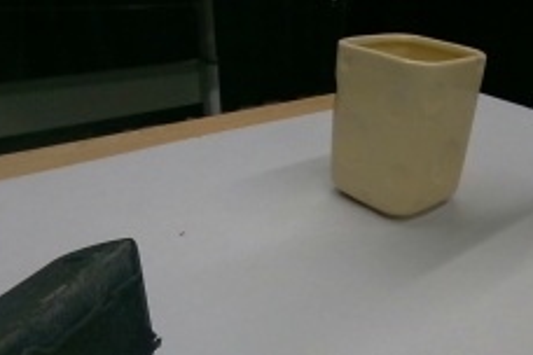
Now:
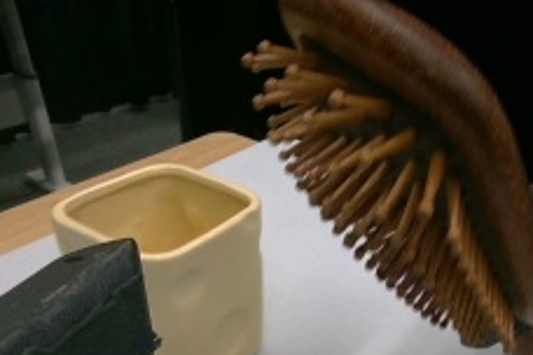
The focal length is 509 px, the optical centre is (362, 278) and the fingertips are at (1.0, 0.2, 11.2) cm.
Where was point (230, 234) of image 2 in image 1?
[468, 66]
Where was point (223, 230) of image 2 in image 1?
[464, 60]
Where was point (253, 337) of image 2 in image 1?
[456, 176]
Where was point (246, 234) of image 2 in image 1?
[476, 73]
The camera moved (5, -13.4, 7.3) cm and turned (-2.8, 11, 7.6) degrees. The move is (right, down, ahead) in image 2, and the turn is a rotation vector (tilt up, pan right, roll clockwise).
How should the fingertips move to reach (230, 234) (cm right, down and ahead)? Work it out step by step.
In image 1: (468, 66)
Lens distortion: small
Corrected for the turn = (468, 66) rotated by (2.8, -11, -7.6) degrees = (340, 34)
Disparity in y = 34 - 234 = -200 px
Pixels from centre = 34 - 278 = -244 px
Depth = (focal length · move down - pixels from centre · move ahead) / disparity = (509 · (-13.4) - (-244) · 7.3) / (-200) = (-6820.6 - (-1781.2)) / (-200) = -5039.4 / (-200) = 25.2 cm
Right of the camera = (x - centre x) · depth / focal length = (230 - 362) · 25.2 / 509 = -6.5 cm
Down from the camera = (y - centre y) · depth / focal length = (234 - 278) · 25.2 / 509 = -2.2 cm
From the fingertips = (right, down, depth) - fingertips = (-6.5, -2.2, 25.2) - (1.0, 0.2, 11.2) = (-7.5, -2.4, 14.0) cm
Between the fingers? no
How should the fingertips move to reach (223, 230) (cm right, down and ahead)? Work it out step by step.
In image 1: (464, 60)
Lens distortion: small
Corrected for the turn = (464, 60) rotated by (2.8, -11, -7.6) degrees = (335, 28)
Disparity in y = 28 - 230 = -202 px
Pixels from centre = 28 - 278 = -250 px
Depth = (focal length · move down - pixels from centre · move ahead) / disparity = (509 · (-13.4) - (-250) · 7.3) / (-202) = (-6820.6 - (-1825)) / (-202) = -4995.6 / (-202) = 24.7 cm
Right of the camera = (x - centre x) · depth / focal length = (223 - 362) · 24.7 / 509 = -6.7 cm
Down from the camera = (y - centre y) · depth / focal length = (230 - 278) · 24.7 / 509 = -2.3 cm
From the fingertips = (right, down, depth) - fingertips = (-6.7, -2.3, 24.7) - (1.0, 0.2, 11.2) = (-7.7, -2.5, 13.5) cm
Between the fingers? no
